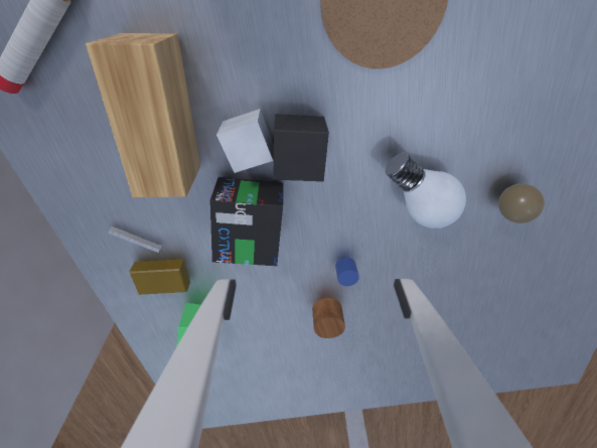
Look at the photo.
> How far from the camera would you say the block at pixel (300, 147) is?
approx. 29 centimetres
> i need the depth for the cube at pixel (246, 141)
approx. 29 centimetres
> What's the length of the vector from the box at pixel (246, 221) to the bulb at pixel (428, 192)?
approx. 16 centimetres
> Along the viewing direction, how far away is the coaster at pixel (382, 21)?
approx. 27 centimetres
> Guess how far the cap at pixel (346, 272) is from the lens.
approx. 39 centimetres
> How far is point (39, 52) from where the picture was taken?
approx. 27 centimetres
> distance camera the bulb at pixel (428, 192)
approx. 31 centimetres
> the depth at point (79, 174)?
approx. 34 centimetres
